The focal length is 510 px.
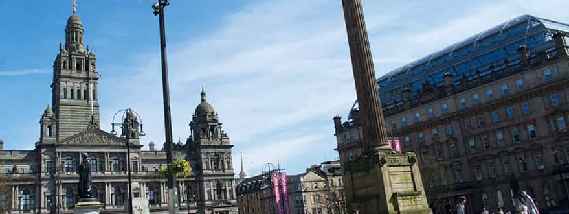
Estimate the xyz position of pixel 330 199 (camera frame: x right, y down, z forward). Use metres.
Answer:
(6.86, 14.17, 79.16)

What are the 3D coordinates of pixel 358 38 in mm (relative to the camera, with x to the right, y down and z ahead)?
(3151, -2971, 22618)

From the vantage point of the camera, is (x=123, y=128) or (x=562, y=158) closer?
(x=562, y=158)

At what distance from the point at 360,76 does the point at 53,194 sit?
5850cm

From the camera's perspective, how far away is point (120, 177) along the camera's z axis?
71107 mm

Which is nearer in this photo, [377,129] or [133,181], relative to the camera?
[377,129]

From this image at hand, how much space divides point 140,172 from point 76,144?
10.2 metres

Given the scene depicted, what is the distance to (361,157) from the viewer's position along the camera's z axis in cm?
2101

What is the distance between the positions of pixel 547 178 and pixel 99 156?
2201 inches

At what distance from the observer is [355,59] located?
2251cm

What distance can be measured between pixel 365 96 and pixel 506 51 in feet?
159

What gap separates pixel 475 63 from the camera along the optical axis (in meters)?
67.4

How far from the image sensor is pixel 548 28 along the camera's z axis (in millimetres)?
61510

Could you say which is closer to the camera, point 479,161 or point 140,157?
point 479,161

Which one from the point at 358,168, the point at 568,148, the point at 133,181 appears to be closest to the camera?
the point at 358,168

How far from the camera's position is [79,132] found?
7076 cm

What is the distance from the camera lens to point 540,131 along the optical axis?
54.7 metres

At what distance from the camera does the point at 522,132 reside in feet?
185

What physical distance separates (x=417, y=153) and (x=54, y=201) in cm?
4852

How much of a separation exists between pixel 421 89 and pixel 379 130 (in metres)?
53.7

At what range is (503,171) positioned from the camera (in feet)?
189

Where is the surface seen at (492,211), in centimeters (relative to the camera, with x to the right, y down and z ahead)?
(2207, 1119, 5684)

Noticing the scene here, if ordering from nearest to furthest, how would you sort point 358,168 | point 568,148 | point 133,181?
point 358,168
point 568,148
point 133,181
